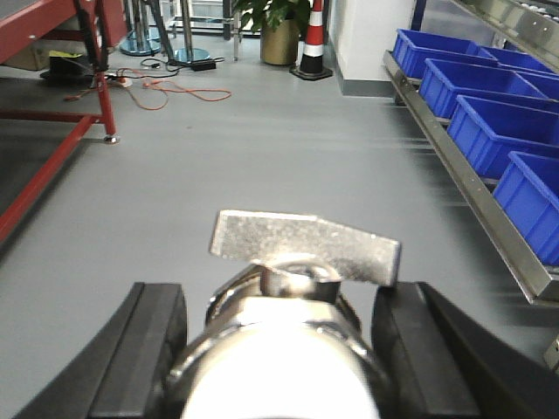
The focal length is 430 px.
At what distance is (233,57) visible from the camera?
10.496ft

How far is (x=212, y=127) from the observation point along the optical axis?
2397 mm

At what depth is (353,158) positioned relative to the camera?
86.87 inches

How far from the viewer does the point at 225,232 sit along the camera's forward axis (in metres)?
0.113

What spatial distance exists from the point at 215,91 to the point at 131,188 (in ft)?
3.470

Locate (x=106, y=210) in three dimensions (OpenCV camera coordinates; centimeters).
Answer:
(-72.2, 6.4, 181.9)

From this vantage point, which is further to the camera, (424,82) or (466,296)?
(424,82)

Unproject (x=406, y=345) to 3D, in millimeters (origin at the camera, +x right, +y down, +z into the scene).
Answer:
(29, 34, 99)

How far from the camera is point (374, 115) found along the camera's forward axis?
2.571 m

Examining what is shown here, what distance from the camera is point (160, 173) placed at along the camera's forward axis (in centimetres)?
204.4

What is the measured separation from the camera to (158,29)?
9.179 feet

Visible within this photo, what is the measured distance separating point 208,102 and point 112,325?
8.619ft

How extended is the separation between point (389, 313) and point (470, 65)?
7.134 feet

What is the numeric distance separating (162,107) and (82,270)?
1.260 m

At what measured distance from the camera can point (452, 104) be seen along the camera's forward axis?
6.001 ft

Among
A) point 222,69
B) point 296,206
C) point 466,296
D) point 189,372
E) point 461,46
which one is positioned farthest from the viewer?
point 222,69

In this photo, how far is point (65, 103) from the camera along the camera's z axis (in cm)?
251.2

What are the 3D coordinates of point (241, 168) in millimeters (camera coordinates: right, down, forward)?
(-185, -133, 2100)

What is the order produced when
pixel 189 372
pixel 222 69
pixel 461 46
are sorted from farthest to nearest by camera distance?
pixel 222 69 > pixel 461 46 > pixel 189 372

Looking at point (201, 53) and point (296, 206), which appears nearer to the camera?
point (296, 206)

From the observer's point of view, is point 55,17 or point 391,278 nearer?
point 391,278

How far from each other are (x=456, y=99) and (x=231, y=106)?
4.233 feet

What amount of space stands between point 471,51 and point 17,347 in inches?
95.09
